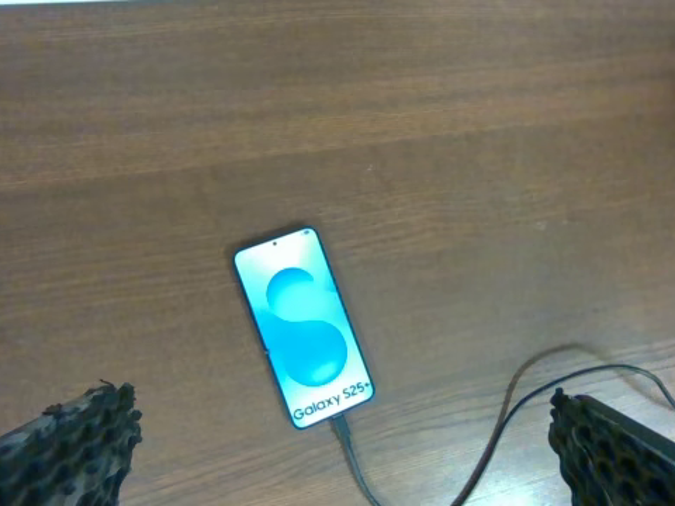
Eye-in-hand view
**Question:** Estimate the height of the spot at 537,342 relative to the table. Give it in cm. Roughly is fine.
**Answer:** 0

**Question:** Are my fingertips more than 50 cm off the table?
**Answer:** No.

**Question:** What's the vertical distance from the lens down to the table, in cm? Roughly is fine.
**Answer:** 40

